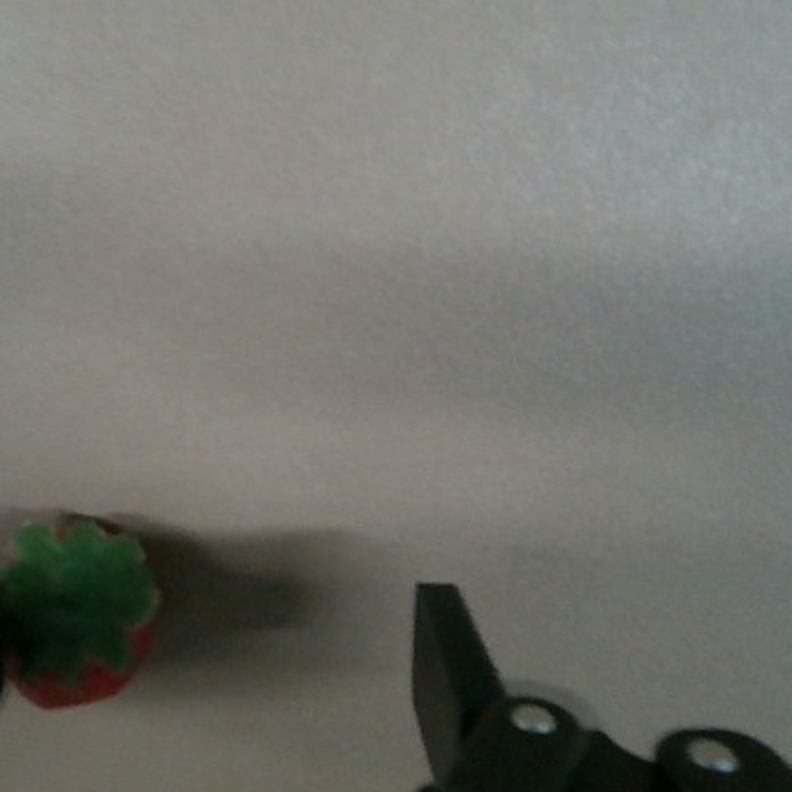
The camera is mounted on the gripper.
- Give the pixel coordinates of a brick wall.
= Not in view.
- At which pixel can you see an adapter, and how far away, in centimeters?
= Not found.
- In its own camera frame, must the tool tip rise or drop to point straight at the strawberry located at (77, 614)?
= up
